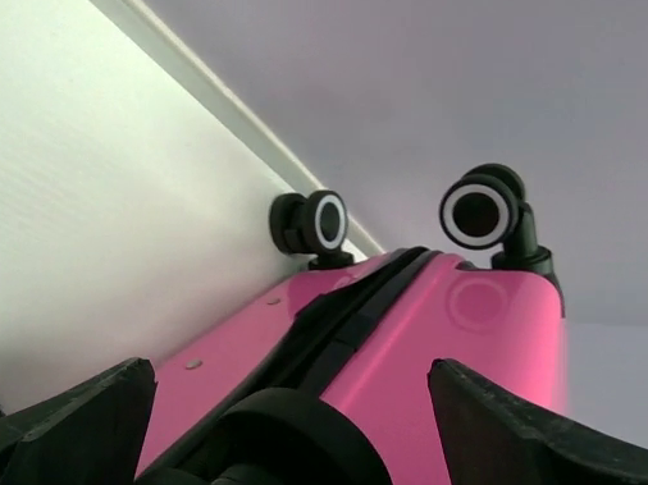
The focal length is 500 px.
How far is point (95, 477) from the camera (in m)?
0.109
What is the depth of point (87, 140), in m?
0.271
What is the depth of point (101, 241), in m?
0.279
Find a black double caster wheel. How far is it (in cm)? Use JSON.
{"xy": [480, 207], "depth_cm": 35.2}
